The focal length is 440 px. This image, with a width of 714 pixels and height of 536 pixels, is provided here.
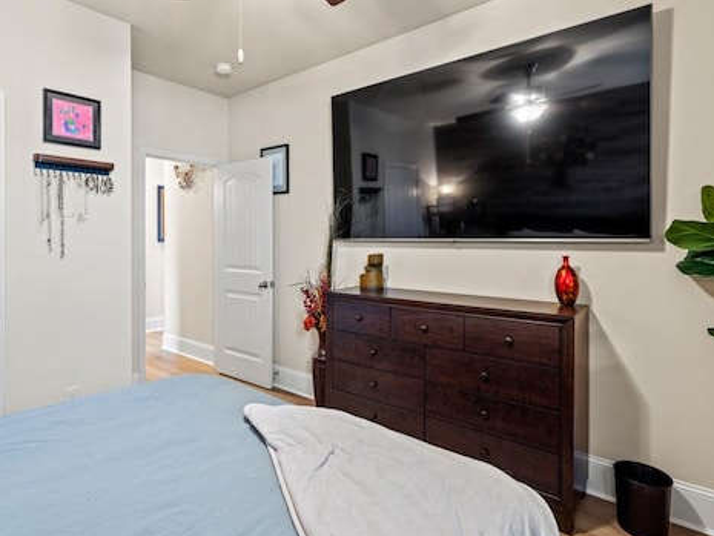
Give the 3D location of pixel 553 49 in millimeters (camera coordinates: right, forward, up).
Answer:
(1023, 2348, 1145)

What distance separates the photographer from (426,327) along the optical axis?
243 centimetres

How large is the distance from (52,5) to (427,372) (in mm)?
3034

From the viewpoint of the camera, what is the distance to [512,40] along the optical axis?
2597 millimetres

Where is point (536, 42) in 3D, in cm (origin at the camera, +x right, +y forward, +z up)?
(96, 240, 122)

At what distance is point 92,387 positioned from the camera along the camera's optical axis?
2.72 m

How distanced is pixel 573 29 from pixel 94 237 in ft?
9.78

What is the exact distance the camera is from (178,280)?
5.18 metres

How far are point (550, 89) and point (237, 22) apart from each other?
77.3 inches

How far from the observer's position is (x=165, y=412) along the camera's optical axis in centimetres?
157

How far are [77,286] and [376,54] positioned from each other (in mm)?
2564

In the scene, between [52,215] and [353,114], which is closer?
[52,215]

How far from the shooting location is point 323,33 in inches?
117

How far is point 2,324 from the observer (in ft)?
7.58

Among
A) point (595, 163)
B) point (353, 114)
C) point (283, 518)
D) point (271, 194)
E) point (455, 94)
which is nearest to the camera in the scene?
point (283, 518)

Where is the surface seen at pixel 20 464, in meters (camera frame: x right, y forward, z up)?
(-0.93, 1.18, -0.54)

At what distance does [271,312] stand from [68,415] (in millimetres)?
2379

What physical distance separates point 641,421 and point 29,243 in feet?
11.1

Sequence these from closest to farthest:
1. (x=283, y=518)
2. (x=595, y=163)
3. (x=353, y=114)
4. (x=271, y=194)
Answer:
(x=283, y=518) < (x=595, y=163) < (x=353, y=114) < (x=271, y=194)

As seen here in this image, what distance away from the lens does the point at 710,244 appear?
1813mm

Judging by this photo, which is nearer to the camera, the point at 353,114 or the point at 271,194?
the point at 353,114

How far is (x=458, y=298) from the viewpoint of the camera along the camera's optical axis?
262 cm

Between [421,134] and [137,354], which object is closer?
[421,134]
